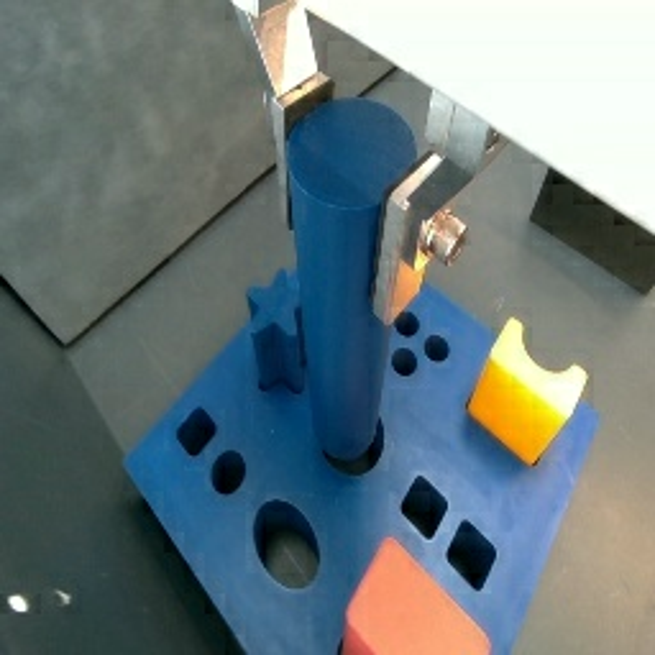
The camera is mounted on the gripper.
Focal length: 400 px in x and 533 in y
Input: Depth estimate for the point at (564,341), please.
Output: 35.6 centimeters.
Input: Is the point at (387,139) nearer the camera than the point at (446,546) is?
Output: Yes.
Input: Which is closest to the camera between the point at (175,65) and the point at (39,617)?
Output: The point at (39,617).
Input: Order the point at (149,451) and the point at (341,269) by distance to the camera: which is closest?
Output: The point at (341,269).
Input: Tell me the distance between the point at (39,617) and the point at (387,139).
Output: 18.7 centimeters.
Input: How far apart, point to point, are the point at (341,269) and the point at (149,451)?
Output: 19.4 centimeters.
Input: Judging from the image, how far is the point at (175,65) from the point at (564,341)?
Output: 42.7 centimeters.
